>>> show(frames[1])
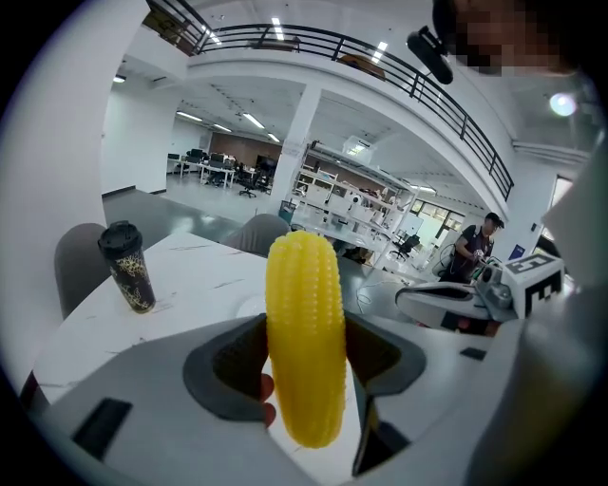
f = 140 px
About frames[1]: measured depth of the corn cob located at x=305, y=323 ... 0.09 m.
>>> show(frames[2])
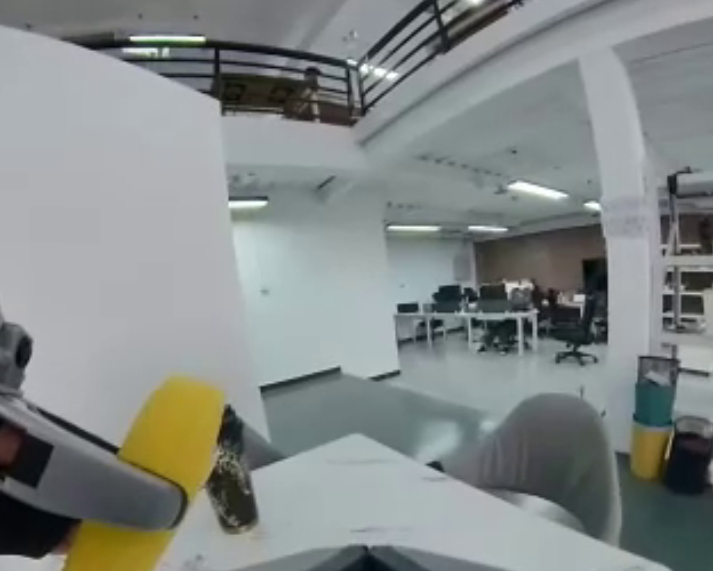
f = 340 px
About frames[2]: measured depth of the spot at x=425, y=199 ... 5.51 m.
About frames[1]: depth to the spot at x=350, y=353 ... 0.09 m.
